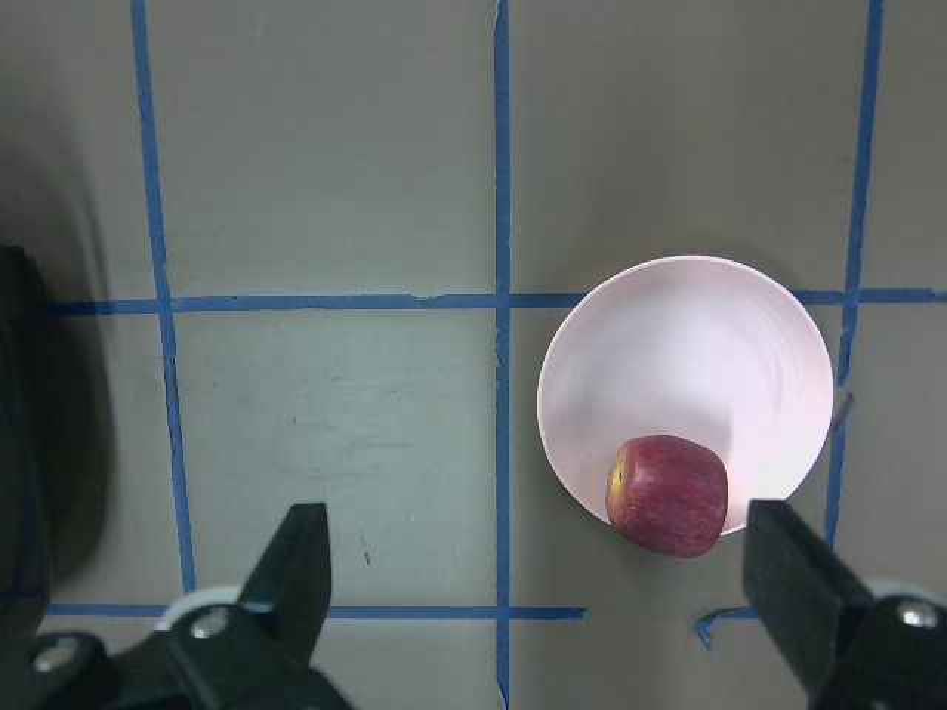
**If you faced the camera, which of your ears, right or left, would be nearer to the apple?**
Left.

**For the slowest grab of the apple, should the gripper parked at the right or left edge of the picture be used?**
Left.

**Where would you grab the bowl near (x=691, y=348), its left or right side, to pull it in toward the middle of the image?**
Left.

